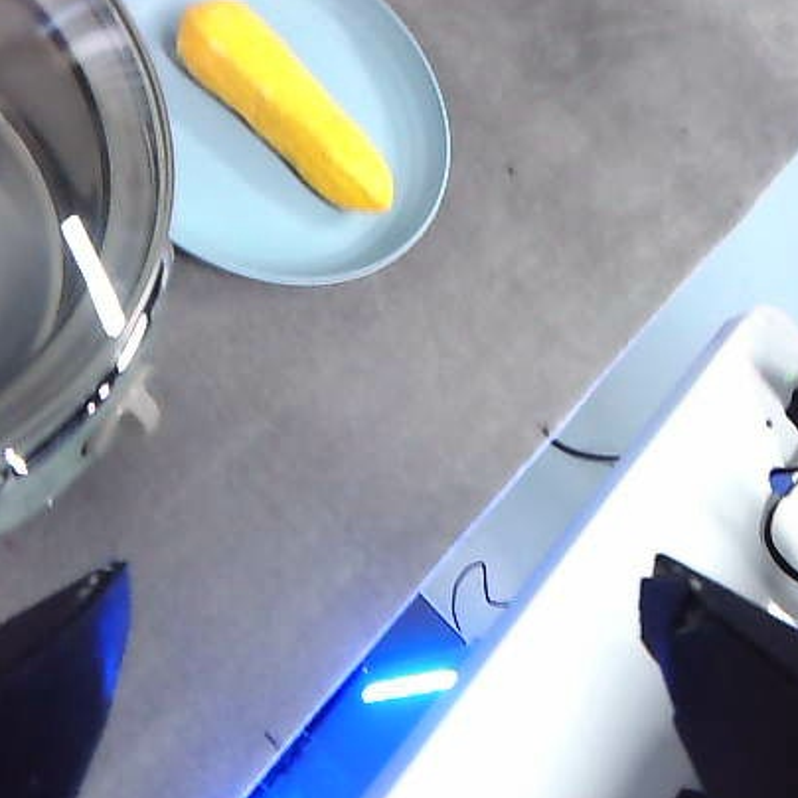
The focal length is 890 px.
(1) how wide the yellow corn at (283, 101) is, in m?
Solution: 0.039 meters
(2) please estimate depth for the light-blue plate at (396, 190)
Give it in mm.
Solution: 485 millimeters
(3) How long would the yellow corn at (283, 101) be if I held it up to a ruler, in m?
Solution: 0.135 meters
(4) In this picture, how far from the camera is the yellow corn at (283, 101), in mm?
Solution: 439 millimeters
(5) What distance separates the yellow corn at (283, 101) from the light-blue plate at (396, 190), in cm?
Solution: 7.9 centimeters
